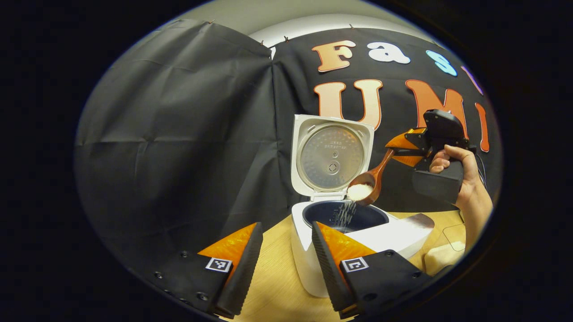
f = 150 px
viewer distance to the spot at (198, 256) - 6 cm
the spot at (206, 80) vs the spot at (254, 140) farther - The spot at (254, 140)
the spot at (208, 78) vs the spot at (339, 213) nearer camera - The spot at (339, 213)
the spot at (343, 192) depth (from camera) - 40 cm
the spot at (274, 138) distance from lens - 80 cm
